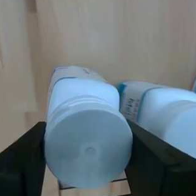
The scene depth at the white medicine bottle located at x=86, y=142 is 85 millimeters.
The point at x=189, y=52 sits 201 millimeters from the camera.
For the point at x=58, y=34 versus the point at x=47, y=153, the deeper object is the point at x=58, y=34.
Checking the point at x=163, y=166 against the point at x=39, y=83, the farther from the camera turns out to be the point at x=39, y=83.
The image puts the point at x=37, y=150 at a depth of 78 millimeters.
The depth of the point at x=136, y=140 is 87 millimeters.
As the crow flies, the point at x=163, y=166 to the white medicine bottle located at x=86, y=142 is 31 millimeters.
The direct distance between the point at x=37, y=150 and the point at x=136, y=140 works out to 41 millimeters.
